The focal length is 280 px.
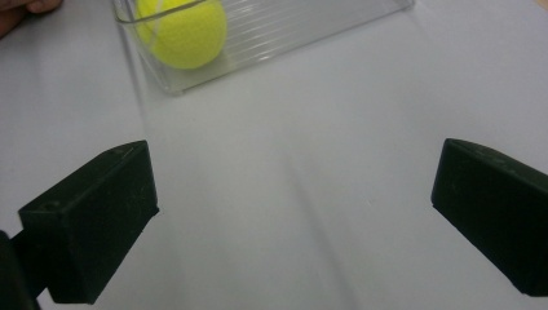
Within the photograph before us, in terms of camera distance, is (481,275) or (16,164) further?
(16,164)

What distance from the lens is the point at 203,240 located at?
19.0cm

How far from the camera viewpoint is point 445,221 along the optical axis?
18.8 centimetres

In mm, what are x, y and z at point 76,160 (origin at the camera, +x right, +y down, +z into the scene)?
(-155, 5, 219)

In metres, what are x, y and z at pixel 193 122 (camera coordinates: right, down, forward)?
(-0.066, -0.027, 0.230)

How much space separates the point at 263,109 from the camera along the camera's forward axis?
0.23m

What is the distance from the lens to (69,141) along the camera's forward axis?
0.23m

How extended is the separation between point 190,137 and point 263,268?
0.372 ft

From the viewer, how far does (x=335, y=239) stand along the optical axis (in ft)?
0.61

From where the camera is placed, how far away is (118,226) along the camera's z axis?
70 mm

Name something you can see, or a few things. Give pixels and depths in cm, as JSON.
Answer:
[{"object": "ball", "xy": [184, 32], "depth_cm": 19.7}]

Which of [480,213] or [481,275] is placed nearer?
[480,213]

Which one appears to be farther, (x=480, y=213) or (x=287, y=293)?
(x=287, y=293)

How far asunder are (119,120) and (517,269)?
0.840ft

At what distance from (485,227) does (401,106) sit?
174 mm

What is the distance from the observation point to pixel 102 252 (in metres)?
0.07

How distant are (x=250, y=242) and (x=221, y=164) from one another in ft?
0.20

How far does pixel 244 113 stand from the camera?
231mm
